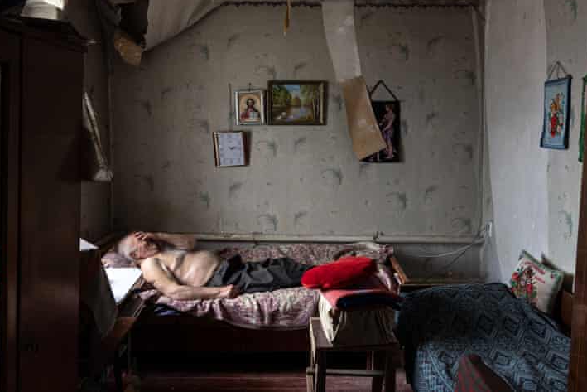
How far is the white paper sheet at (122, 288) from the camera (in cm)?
336.1
